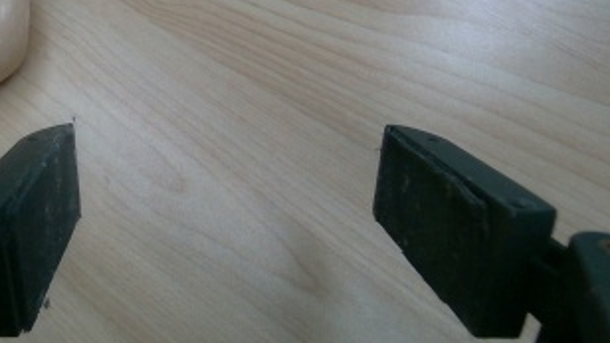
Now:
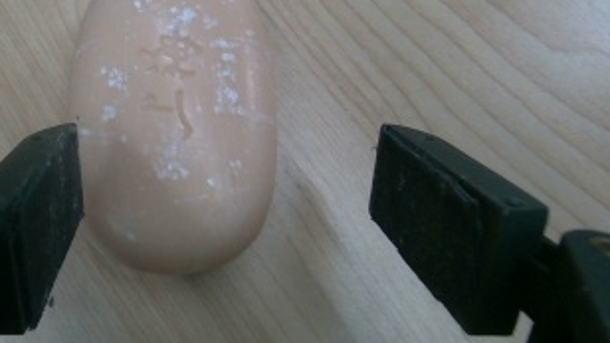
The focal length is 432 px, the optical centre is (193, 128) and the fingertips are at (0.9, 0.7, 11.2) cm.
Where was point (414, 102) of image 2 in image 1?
out of view
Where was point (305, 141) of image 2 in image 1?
[66, 7]
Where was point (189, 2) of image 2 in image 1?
out of view
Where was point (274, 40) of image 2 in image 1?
out of view
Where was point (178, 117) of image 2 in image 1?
out of view
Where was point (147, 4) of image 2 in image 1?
out of view
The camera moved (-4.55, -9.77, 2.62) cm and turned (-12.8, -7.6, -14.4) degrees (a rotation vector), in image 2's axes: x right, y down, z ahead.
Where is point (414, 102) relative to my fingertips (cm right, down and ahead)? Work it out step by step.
Match in image 1: out of view, so can't triangulate
Estimated depth: about 13.8 cm
Right of the camera = (x - centre x) * depth / focal length = (414 - 193) * 13.8 / 432 = 7.1 cm
Down from the camera = (y - centre y) * depth / focal length = (102 - 128) * 13.8 / 432 = -0.8 cm
From the fingertips = (right, down, depth) - fingertips = (7.1, -0.8, 13.8) - (0.9, 0.7, 11.2) = (6.2, -1.5, 2.6) cm
Would closing now pinch that exact spot? no
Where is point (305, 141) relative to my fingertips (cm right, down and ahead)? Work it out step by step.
Match in image 1: (66, 7)
Lens distortion: small
Corrected for the turn = (66, 7) rotated by (12.8, 7.6, 14.4) degrees = (165, -124)
Parallax in y = -124 - 141 = -265 px
Pixels from centre = -124 - 128 = -252 px
Depth = (focal length * move down - pixels from centre * move ahead) / parallax = (432 * (-9.77) - (-252) * 2.62) / (-265) = (-4220.64 - (-660.24)) / (-265) = -3560.4 / (-265) = 13.4 cm
Right of the camera = (x - centre x) * depth / focal length = (305 - 193) * 13.4 / 432 = 3.5 cm
Down from the camera = (y - centre y) * depth / focal length = (141 - 128) * 13.4 / 432 = 0.4 cm
From the fingertips = (right, down, depth) - fingertips = (3.5, 0.4, 13.4) - (0.9, 0.7, 11.2) = (2.6, -0.3, 2.2) cm
Would closing now pinch that exact spot? no
